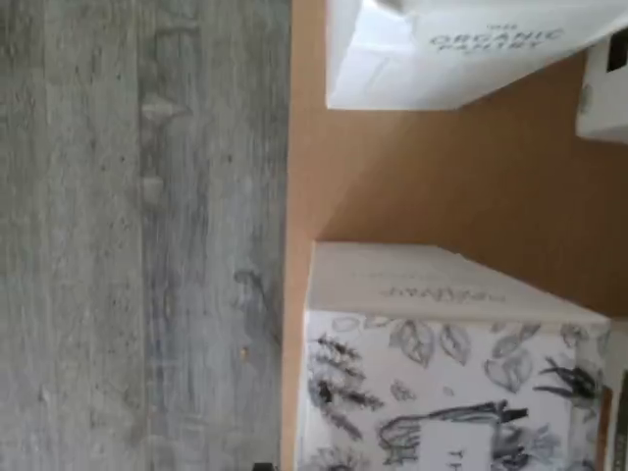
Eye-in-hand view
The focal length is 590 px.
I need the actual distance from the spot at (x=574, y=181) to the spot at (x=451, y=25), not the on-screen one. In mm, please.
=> 203 mm
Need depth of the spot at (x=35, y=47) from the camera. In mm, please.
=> 355 mm
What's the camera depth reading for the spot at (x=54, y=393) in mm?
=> 381 mm
